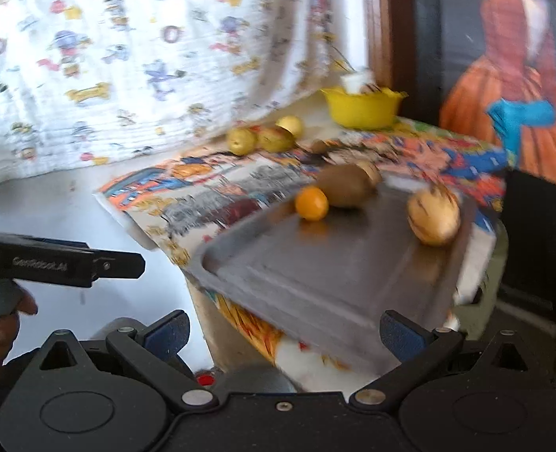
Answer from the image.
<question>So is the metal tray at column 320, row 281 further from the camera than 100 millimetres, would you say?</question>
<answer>yes</answer>
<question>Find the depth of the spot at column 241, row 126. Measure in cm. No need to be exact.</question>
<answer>about 59 centimetres</answer>
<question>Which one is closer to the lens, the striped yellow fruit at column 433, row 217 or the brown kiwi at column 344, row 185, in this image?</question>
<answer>the striped yellow fruit</answer>
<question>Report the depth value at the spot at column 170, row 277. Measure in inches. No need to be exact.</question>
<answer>about 24 inches</answer>
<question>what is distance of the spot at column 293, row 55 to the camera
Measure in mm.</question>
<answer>about 611 millimetres</answer>
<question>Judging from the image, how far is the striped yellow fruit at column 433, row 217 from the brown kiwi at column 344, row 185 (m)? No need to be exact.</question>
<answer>about 0.11 metres</answer>
